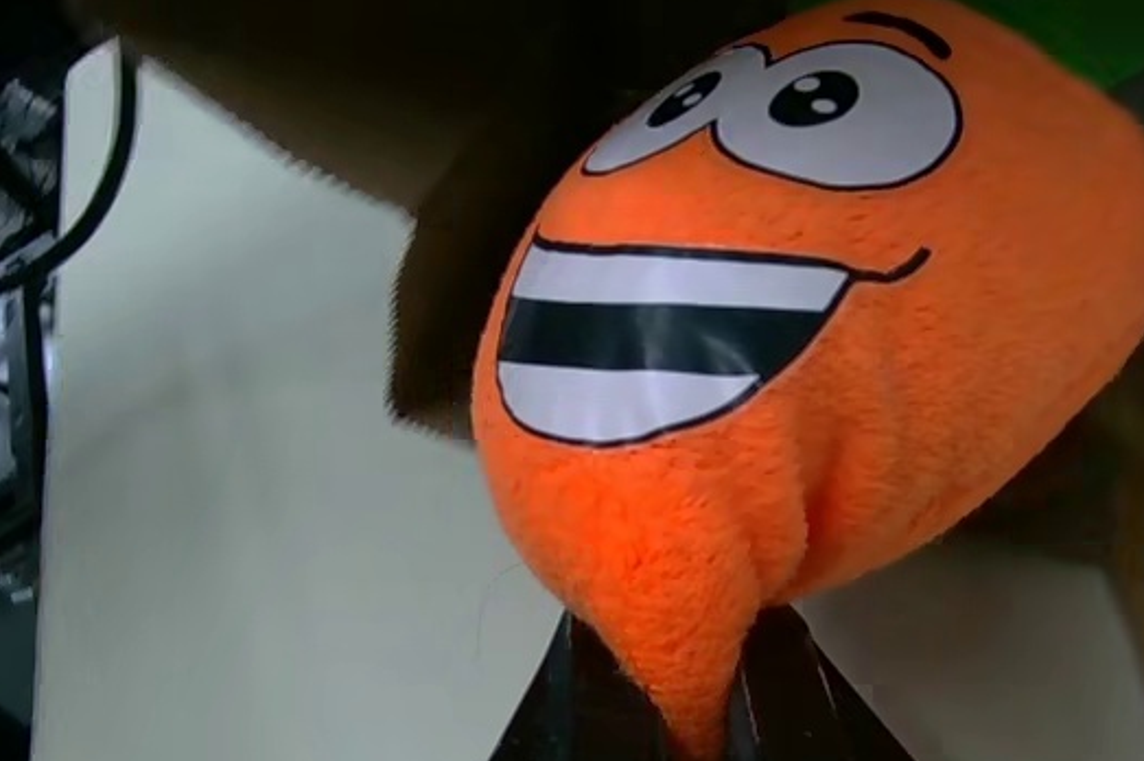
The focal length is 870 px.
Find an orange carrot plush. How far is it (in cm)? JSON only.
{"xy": [834, 285], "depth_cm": 7.3}
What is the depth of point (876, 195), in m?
0.076
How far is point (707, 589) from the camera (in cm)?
7.0
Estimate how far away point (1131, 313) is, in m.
0.082
